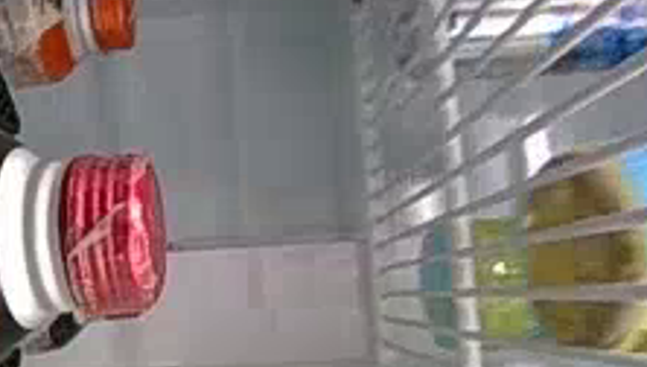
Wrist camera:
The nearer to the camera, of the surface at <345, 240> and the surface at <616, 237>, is the surface at <616, 237>.
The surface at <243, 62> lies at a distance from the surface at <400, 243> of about 17.8 cm.
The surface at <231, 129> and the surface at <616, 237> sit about 32.9 cm from each other.
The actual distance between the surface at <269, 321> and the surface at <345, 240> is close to 8.0 cm.
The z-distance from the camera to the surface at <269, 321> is 44.8 cm.
